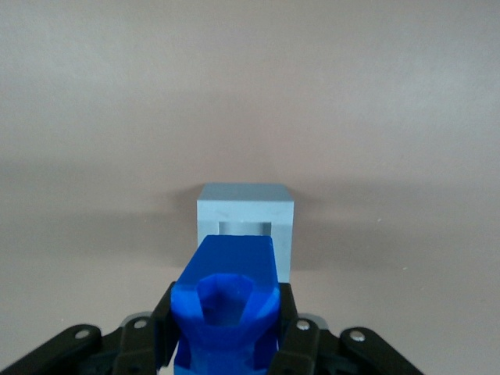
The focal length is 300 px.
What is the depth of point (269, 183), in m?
0.36
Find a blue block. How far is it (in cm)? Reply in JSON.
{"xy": [224, 297], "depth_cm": 14.0}
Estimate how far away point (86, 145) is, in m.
0.34
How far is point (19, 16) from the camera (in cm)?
30.3
